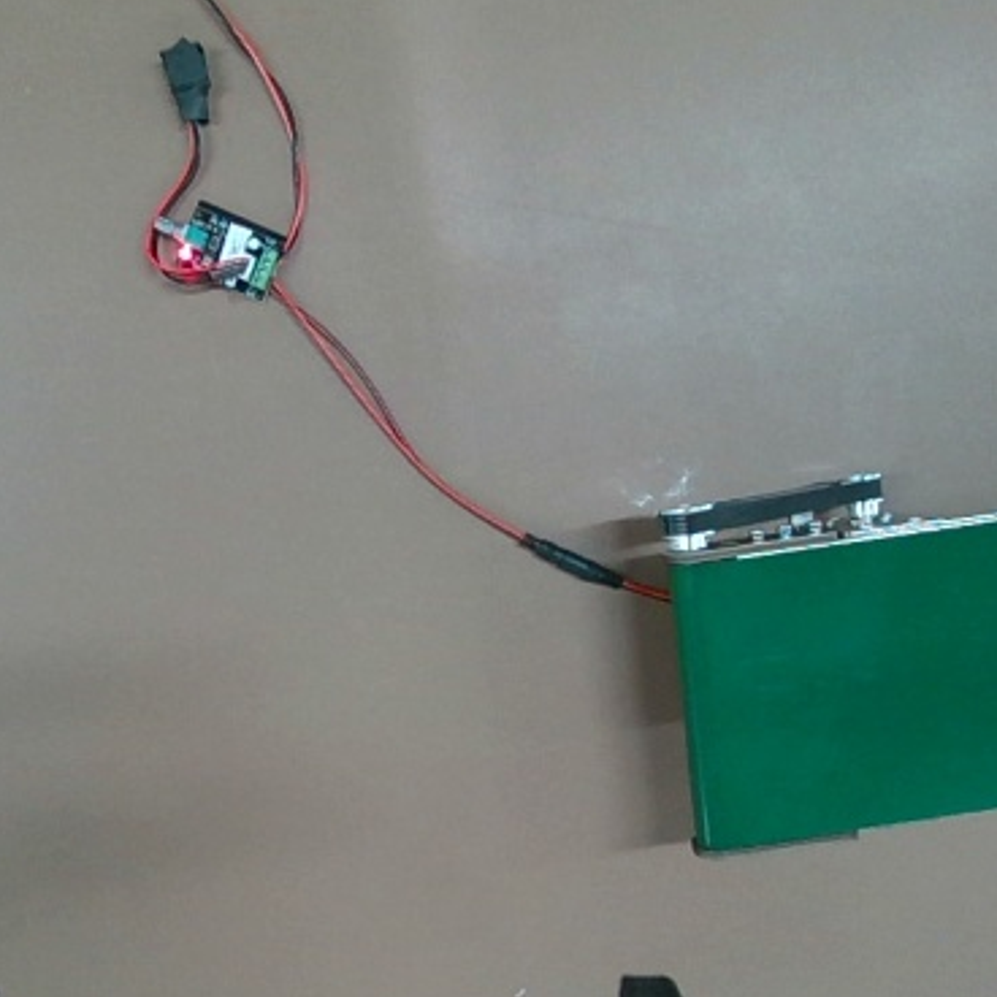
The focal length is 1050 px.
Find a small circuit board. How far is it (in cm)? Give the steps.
Position in the image: (226, 242)
Edges: (185, 230), (274, 271)
Size in pixels = √((274 - 185)² + (271 - 230)²) = 98 px
Physical size ≈ 5.0 cm
Depth = focal length × physical size / size in pixels = 1050 × 5.0 / 98 = 53.6 cm
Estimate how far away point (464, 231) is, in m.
0.549
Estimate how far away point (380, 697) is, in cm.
58.8
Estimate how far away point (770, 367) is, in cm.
56.3
